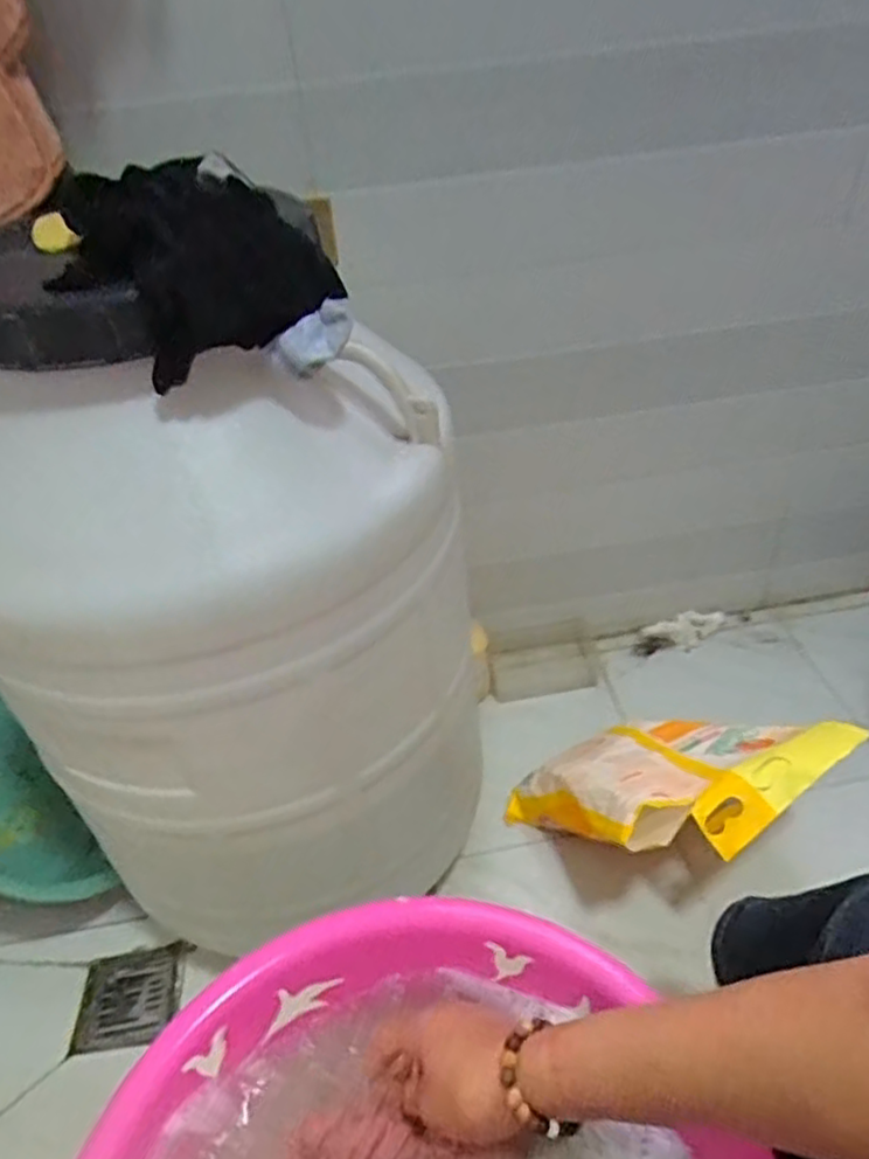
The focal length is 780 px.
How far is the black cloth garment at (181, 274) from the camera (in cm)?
51.0
